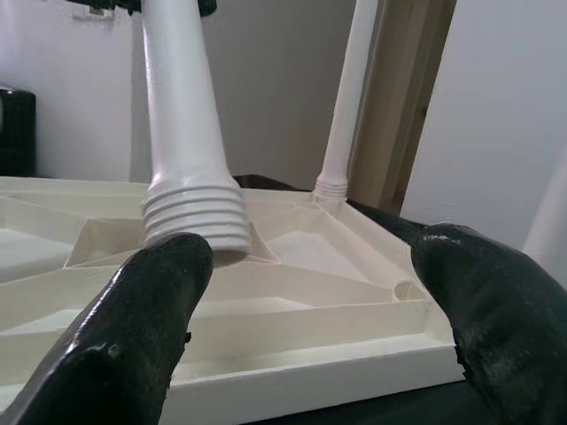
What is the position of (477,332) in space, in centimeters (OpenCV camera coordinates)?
(4.0, 2.6, 7.4)

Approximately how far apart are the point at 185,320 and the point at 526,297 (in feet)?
0.230

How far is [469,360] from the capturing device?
0.077m

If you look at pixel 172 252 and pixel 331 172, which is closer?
pixel 172 252

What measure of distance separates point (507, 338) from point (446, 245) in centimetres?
2.6

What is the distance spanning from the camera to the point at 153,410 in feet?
0.217

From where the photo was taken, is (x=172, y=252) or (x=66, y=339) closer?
(x=66, y=339)

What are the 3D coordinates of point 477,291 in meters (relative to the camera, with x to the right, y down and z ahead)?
(0.041, 0.018, 0.075)

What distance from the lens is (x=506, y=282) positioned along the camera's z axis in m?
0.070

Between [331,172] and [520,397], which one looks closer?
[520,397]

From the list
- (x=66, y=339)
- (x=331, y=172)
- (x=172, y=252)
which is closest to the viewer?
(x=66, y=339)

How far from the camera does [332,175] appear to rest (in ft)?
1.541

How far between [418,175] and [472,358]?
55.6cm

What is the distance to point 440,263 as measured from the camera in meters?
0.088

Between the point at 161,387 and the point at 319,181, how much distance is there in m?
0.417

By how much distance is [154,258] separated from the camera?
7.8cm

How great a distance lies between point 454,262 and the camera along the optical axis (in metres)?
0.084

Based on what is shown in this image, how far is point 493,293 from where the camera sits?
0.071 metres

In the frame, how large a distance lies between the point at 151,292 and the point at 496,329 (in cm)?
6.7

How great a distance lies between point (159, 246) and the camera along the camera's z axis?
0.085 metres

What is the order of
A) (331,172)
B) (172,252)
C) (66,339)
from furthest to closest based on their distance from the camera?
(331,172) > (172,252) > (66,339)

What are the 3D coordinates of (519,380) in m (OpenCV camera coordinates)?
(0.042, 0.031, 0.064)
